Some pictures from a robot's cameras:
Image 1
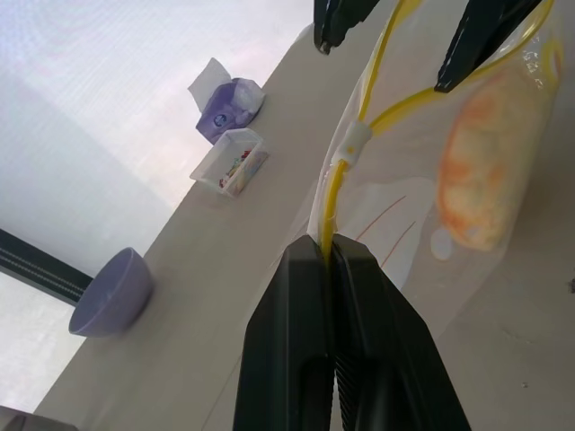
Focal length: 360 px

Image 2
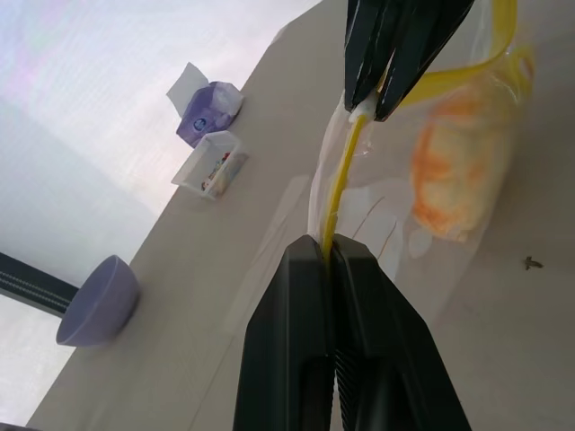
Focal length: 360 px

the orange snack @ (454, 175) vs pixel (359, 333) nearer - pixel (359, 333)
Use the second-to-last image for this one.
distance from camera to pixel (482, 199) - 183 millimetres
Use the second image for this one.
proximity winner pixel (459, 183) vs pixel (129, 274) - pixel (459, 183)
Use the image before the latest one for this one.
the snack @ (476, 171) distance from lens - 179 millimetres
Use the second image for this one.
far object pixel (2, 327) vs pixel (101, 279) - pixel (2, 327)
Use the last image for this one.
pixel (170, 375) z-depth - 327 millimetres
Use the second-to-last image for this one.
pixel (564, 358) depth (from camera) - 150 millimetres
